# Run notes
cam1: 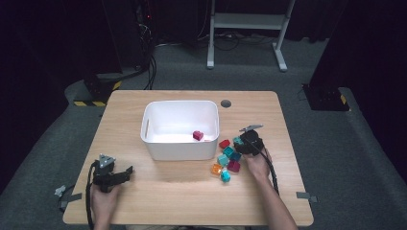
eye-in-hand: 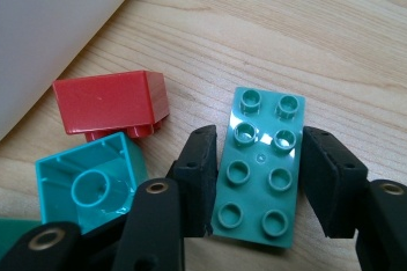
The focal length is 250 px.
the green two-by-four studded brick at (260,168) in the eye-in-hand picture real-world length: 2.3 inches
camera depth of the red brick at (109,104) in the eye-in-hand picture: 3.4 inches
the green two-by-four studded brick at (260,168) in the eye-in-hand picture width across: 1.1 inches
